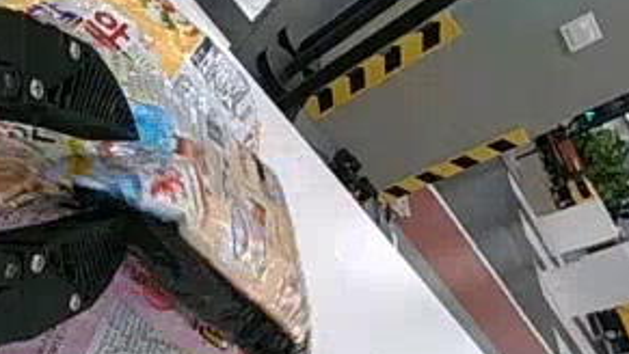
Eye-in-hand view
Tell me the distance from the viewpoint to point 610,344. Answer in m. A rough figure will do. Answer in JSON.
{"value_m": 6.9}
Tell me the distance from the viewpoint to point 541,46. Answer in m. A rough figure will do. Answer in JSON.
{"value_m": 2.0}
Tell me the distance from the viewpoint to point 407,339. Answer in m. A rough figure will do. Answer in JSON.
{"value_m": 0.6}
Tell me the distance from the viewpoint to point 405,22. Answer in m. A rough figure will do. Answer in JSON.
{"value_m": 1.3}
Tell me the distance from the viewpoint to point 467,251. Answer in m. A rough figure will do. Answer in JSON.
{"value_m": 3.6}
